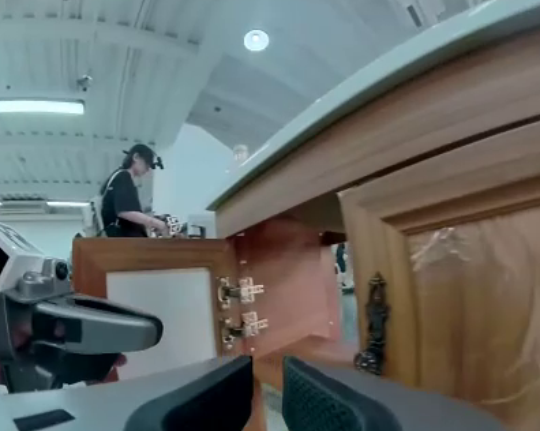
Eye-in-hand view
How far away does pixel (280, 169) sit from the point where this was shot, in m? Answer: approximately 0.280m
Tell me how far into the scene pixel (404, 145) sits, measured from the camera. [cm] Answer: approximately 15.9cm
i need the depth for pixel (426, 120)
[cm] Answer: approximately 14.5cm
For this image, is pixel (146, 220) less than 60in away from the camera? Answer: yes
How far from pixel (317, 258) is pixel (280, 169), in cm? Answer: approximately 37.7cm
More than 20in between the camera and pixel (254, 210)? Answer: no
